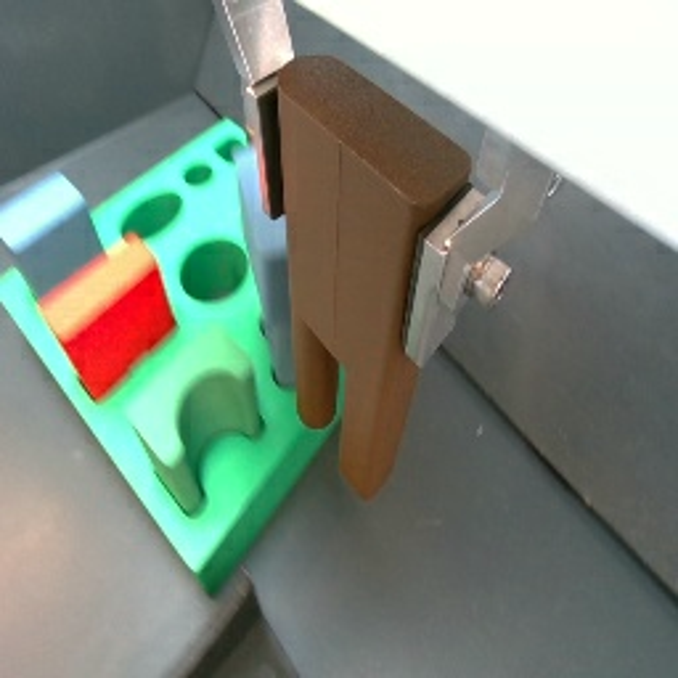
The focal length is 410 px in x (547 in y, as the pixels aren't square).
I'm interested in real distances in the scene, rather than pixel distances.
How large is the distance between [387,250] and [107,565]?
0.838 feet

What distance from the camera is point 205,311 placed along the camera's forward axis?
0.301 metres

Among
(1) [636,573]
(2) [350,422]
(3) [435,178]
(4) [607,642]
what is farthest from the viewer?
(1) [636,573]

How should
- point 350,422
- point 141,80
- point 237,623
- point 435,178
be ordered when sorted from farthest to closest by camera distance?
1. point 141,80
2. point 237,623
3. point 350,422
4. point 435,178

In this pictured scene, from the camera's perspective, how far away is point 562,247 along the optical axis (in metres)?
0.305

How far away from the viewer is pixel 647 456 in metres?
0.278

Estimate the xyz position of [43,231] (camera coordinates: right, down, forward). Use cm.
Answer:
(-18.4, -5.2, 26.2)

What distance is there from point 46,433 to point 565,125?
1.160ft

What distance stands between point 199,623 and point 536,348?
0.908 ft

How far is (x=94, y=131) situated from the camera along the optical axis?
0.457 m

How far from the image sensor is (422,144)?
0.115 metres

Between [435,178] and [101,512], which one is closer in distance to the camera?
[435,178]

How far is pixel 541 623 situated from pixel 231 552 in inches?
7.97

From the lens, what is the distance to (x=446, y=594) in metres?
0.271

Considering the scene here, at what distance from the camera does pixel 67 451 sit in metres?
0.299

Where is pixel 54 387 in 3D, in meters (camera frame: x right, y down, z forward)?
(-0.218, 0.029, 0.322)

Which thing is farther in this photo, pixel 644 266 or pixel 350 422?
pixel 644 266

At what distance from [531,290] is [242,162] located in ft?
0.743

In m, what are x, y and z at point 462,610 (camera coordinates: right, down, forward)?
(0.085, 0.133, 0.268)

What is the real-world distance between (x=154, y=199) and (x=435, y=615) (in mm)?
330

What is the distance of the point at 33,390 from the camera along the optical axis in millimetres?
320

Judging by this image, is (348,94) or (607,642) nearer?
(348,94)

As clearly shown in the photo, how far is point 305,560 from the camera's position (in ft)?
0.906
